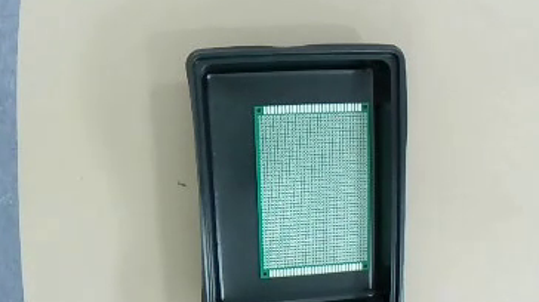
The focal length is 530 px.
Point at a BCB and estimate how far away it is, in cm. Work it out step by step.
Location: (313, 193)
Endpoints: (311, 105), (318, 275)
Size in the image = sqrt((318 - 311)^2 + (275 - 105)^2) = 170 px
Actual size ≈ 11.9 cm
Distance from the camera = focal length * actual size / size in the image = 530 * 11.9 / 170 = 37.1 cm
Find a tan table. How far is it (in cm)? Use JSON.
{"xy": [521, 40], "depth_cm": 34.9}
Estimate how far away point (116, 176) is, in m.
0.350
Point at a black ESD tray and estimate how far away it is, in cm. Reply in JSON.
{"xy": [231, 203], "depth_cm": 35.8}
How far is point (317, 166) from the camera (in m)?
0.357
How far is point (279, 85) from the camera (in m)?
0.341
